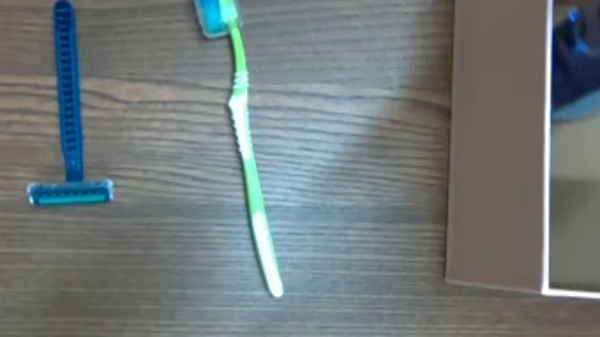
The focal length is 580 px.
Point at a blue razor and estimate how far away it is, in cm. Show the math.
Location: (69, 193)
Opposite edges: (70, 2), (70, 203)
Size in the image = 203 - 2 = 201 px
Real size ~ 11.2 cm
Distance from the camera = focal length * real size / size in the image = 580 * 11.2 / 201 = 32.3 cm
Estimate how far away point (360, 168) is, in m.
0.344
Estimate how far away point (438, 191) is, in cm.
35.0
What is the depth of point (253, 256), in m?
0.331
